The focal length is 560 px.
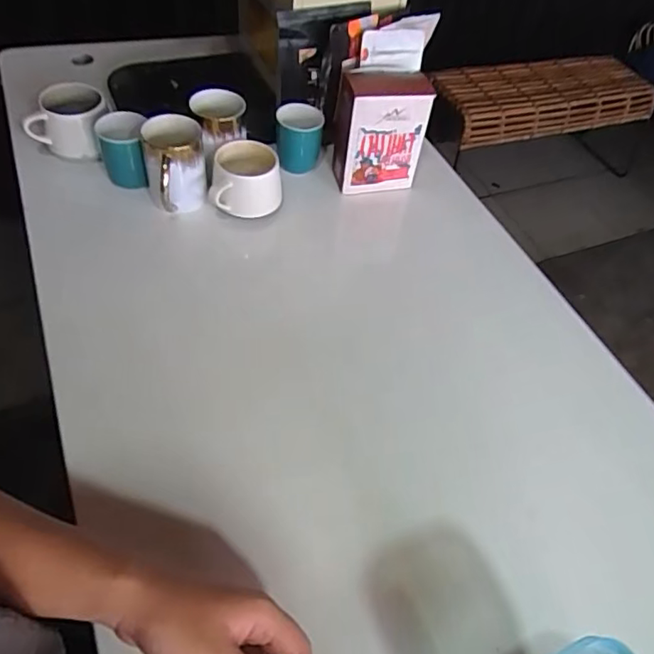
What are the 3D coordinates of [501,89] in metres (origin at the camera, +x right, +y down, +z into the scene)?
(0.676, -0.922, 2.075)

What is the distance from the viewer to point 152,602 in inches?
14.29

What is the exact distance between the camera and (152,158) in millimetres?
678

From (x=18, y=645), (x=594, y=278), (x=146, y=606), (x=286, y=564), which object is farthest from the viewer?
(x=594, y=278)

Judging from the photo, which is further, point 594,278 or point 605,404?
point 594,278

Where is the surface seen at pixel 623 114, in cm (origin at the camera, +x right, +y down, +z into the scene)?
(121.1, -87.2, 216.1)

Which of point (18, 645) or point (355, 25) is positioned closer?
point (18, 645)

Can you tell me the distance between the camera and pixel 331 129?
2.653ft

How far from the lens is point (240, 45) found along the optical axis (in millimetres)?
1020

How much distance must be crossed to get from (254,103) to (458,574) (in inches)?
27.64

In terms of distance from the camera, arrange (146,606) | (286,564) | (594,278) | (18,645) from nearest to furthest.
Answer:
(18,645) → (146,606) → (286,564) → (594,278)

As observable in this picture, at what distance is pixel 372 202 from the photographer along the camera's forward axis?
817 mm

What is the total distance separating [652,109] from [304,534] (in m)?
2.43

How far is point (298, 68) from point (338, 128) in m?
0.10

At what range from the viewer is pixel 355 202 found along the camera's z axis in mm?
813

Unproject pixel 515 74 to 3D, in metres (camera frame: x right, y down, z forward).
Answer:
(0.755, -1.010, 2.137)

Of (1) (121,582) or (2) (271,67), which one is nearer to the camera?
(1) (121,582)

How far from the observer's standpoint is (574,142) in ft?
7.58

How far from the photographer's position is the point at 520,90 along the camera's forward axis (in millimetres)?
2103

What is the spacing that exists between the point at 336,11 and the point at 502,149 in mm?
1782

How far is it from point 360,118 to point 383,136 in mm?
46

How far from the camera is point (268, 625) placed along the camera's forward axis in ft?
1.25

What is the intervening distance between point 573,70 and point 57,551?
8.181 feet
